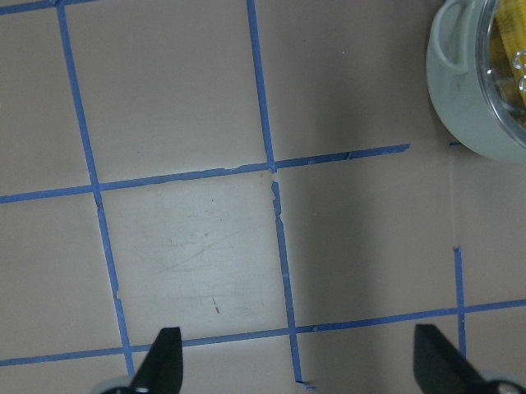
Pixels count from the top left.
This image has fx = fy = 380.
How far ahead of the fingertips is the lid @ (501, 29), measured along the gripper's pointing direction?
0.278 m
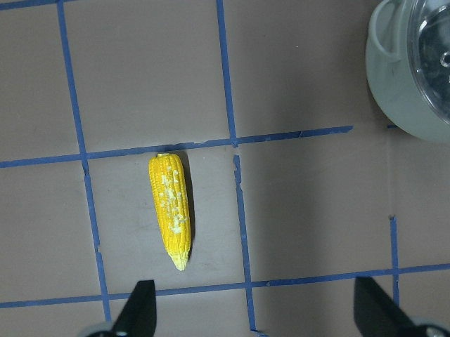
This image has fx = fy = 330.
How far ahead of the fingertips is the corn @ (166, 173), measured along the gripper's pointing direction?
0.310 m
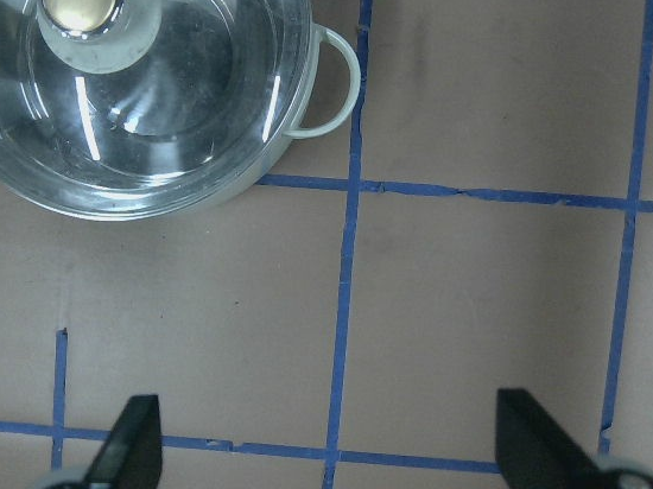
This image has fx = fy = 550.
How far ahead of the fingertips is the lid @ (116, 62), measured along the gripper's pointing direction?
0.158 m
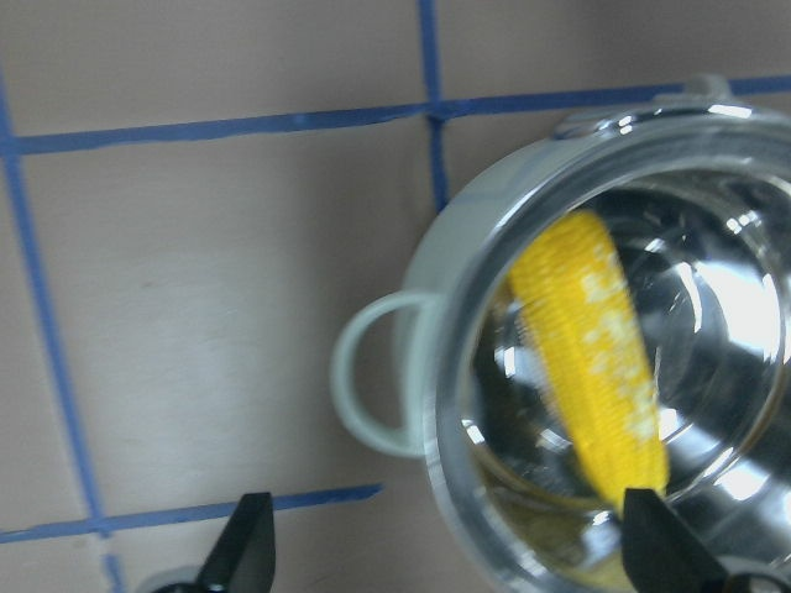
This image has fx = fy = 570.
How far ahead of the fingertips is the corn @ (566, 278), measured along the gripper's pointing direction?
0.111 m
